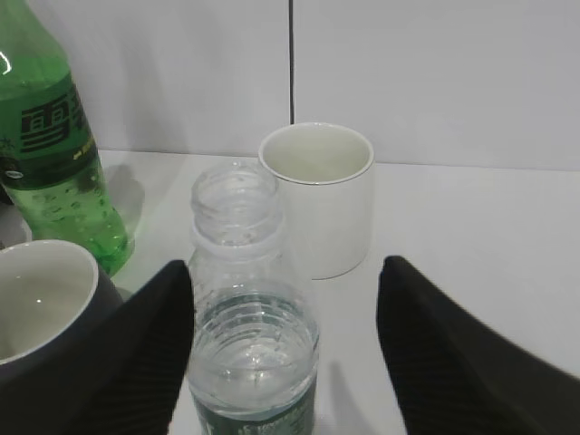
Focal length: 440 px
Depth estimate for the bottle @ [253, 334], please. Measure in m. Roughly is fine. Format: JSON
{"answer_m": 0.16}

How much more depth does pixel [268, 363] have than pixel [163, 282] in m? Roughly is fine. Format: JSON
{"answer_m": 0.06}

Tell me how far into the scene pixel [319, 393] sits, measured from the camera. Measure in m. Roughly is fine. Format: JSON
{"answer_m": 0.25}

